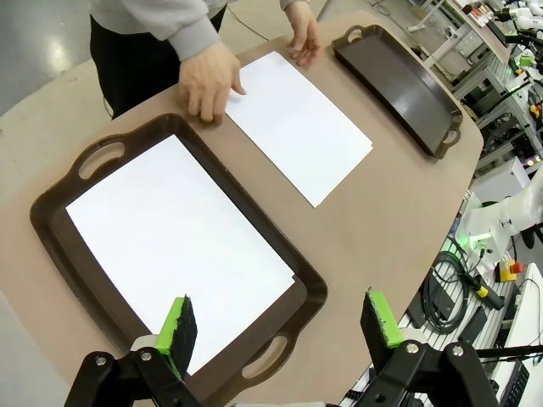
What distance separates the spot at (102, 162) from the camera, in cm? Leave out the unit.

42.4

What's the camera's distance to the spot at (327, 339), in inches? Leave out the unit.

17.7

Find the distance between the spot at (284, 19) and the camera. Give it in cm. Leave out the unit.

210.8

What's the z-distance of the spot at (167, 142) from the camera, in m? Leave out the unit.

0.471

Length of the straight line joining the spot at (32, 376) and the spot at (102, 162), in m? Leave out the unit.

1.219

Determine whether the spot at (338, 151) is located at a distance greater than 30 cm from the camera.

Yes

